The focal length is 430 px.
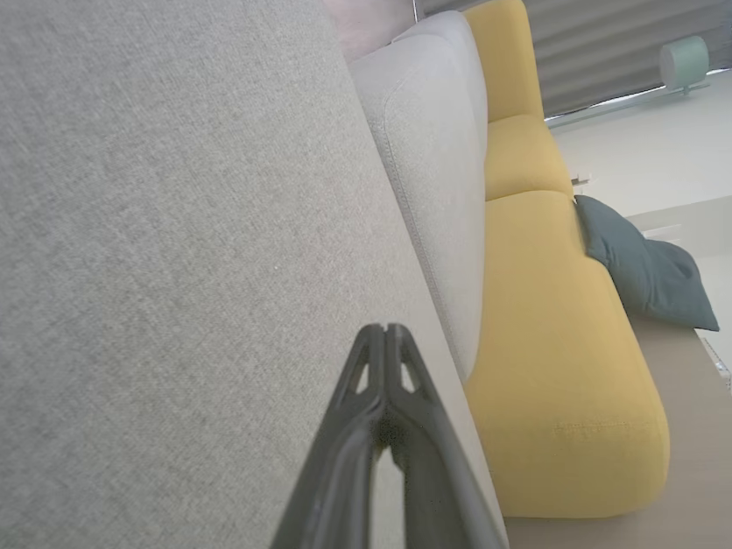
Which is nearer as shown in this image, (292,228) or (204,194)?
(204,194)

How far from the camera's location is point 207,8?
0.205 metres

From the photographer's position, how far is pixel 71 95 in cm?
13.5

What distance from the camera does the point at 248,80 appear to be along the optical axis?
0.720 ft

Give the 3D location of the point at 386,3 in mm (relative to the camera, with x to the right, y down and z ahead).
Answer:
(105, -1376, 2228)

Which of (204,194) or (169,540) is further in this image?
(204,194)

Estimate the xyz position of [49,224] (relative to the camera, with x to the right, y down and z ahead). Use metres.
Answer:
(-0.089, -0.014, 0.122)

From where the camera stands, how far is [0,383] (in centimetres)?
10.6

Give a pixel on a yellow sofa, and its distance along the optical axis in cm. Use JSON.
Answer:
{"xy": [558, 333], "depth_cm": 91.2}

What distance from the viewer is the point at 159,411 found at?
0.462 feet

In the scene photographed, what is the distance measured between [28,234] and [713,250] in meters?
2.322

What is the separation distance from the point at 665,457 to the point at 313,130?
2.845ft

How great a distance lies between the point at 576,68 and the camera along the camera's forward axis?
3202 mm

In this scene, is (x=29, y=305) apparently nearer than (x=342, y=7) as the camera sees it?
Yes

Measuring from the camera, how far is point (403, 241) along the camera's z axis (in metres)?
0.416

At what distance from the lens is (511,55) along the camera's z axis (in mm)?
2461

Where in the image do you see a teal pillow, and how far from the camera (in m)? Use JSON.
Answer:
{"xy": [641, 269], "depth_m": 1.186}

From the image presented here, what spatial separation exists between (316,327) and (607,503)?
33.33 inches

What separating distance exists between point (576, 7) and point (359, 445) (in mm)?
3819
